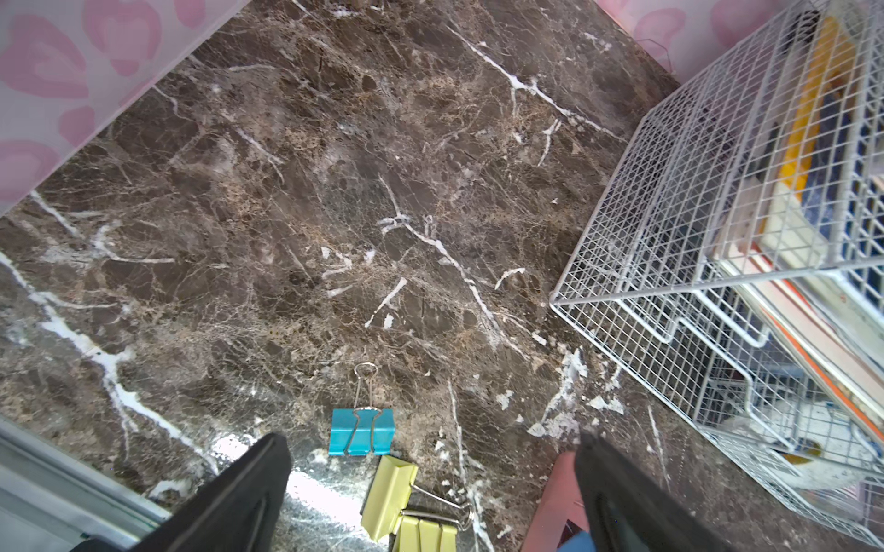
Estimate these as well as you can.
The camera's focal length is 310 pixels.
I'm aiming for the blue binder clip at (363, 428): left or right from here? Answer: Measured against the claw, the blue binder clip at (363, 428) lies left.
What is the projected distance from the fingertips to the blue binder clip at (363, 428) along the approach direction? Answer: The along-axis distance from the fingertips to the blue binder clip at (363, 428) works out to 10.3 centimetres.
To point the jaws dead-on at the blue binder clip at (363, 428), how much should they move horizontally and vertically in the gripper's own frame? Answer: To line the gripper up with the blue binder clip at (363, 428) in its own frame, it should move 5.3 centimetres left and 12.2 centimetres down.
